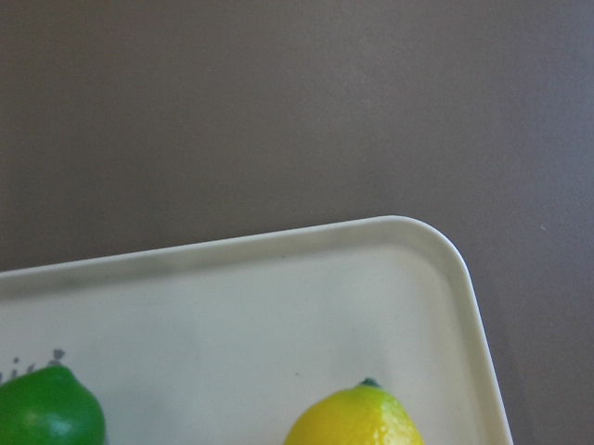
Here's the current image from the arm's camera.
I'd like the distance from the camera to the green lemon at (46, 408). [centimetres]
16.2 centimetres
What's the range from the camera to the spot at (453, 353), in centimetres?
20.1 centimetres
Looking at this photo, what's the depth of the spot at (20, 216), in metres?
0.218 metres
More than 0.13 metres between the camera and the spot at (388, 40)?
yes
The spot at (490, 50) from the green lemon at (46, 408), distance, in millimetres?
280 millimetres
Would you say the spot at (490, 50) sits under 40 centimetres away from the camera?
yes
